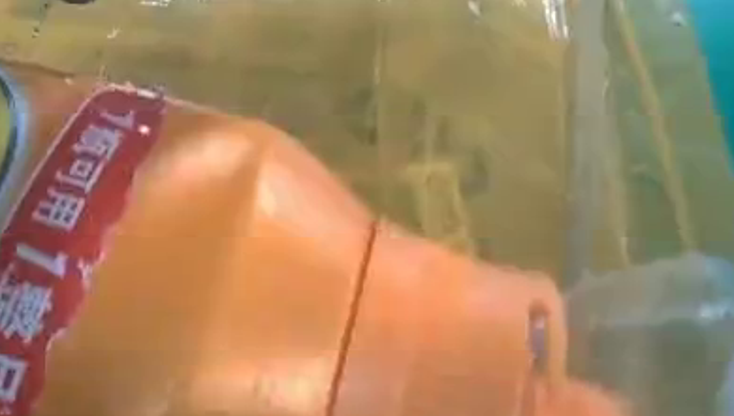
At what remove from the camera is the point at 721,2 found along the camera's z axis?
21.8 cm

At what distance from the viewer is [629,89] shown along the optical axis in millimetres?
200

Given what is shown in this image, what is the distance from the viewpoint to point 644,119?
194 millimetres

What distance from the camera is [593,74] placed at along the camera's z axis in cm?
20.2

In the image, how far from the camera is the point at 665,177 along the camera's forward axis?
0.185 meters

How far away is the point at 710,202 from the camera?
183 millimetres

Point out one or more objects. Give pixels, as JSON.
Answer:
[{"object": "bottle", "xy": [168, 339]}]
